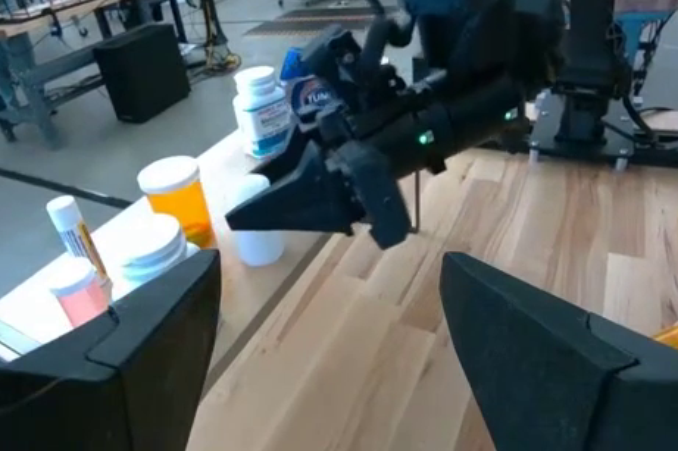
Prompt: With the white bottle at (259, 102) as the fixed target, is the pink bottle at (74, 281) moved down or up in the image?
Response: up

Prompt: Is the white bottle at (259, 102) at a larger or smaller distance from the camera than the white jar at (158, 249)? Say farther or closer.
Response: farther

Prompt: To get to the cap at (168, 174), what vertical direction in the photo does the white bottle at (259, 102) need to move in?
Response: down

